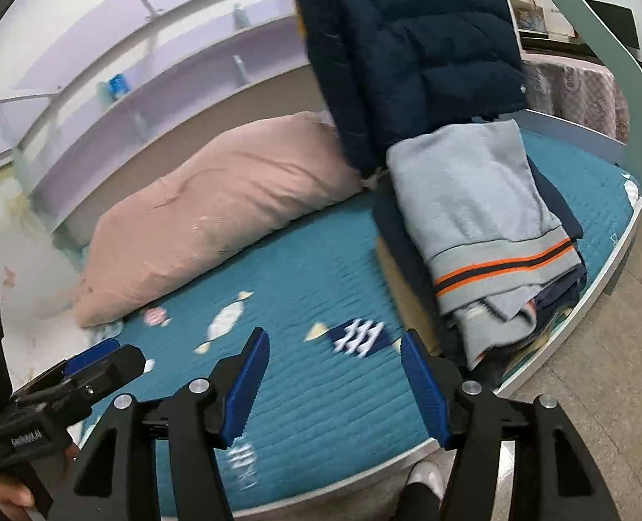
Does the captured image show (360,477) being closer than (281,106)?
Yes

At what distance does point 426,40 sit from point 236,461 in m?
0.851

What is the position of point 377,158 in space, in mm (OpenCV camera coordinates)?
(117, -215, 549)

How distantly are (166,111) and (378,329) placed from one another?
1.126m

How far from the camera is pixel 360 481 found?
24.3cm

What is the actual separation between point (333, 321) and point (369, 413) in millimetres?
173

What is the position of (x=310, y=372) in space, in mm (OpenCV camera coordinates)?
(-17, 168, 394)

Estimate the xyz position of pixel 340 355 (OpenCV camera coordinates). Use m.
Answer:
(0.029, 0.142, 0.398)

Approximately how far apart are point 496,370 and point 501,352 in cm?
2.6

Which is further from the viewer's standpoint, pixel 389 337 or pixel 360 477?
pixel 389 337

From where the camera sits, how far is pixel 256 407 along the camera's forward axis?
0.375 meters

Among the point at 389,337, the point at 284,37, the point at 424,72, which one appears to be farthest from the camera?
the point at 284,37

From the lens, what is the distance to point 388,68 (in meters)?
0.448

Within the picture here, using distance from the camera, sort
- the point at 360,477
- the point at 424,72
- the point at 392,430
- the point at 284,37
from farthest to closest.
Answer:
the point at 284,37 → the point at 424,72 → the point at 392,430 → the point at 360,477

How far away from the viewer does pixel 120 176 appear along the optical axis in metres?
0.946

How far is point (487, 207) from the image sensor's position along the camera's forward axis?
305 millimetres

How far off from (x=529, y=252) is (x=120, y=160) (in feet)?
4.473

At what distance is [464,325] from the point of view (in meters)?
0.243

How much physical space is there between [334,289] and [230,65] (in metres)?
0.994

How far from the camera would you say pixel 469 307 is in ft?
0.818

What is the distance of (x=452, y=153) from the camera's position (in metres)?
0.331

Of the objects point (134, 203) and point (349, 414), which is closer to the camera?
point (349, 414)

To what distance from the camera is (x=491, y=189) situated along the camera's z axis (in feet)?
1.036
